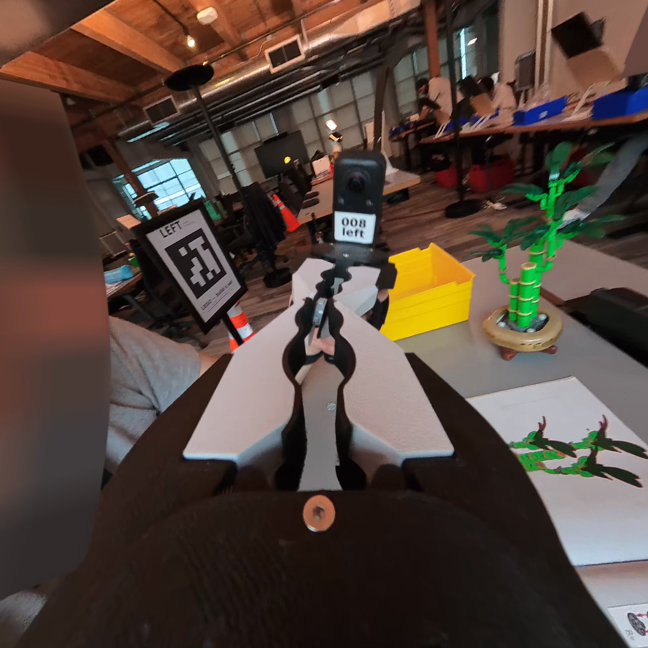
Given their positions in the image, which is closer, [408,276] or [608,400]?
[608,400]

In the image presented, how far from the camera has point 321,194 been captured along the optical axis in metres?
2.25

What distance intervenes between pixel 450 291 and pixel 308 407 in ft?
1.10

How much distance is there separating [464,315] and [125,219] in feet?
13.76

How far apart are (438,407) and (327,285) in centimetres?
15.0

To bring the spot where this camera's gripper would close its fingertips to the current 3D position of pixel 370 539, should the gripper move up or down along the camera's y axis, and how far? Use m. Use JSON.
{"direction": "down", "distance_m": 0.050}

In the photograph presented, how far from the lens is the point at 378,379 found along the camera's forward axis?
84mm

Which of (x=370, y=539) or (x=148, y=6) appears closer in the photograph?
(x=370, y=539)

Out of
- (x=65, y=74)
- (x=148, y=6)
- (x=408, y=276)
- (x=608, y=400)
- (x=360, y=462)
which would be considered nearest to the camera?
(x=360, y=462)

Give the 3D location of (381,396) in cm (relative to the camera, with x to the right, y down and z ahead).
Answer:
(1.7, 2.1, 7.9)

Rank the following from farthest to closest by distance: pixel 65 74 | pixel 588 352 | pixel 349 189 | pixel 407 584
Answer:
1. pixel 65 74
2. pixel 588 352
3. pixel 349 189
4. pixel 407 584

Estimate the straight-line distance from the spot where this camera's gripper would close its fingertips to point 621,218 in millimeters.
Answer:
364

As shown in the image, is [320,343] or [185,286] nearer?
[320,343]

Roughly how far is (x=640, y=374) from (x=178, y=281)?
0.88 meters

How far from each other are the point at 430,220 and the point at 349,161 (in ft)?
11.34

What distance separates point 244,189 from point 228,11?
13.139 ft

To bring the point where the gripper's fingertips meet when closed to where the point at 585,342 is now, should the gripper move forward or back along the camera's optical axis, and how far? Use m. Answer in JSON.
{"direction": "forward", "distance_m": 0.266}

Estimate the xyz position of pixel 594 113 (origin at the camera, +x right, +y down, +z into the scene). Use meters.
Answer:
(1.569, -1.219, 1.577)

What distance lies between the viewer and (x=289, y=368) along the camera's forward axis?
0.09 metres

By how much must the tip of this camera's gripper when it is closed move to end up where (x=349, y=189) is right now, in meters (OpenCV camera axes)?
(0.024, -0.105, 0.087)

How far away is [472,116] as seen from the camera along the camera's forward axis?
10.779ft

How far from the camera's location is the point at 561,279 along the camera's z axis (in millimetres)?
555

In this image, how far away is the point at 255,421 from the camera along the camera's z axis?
72mm

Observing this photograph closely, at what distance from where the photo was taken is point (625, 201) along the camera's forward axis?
6.648 feet

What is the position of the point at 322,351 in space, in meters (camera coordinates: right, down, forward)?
(-0.002, 0.028, 0.283)

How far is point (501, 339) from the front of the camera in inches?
16.54

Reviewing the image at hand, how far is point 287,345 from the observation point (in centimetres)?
9.9
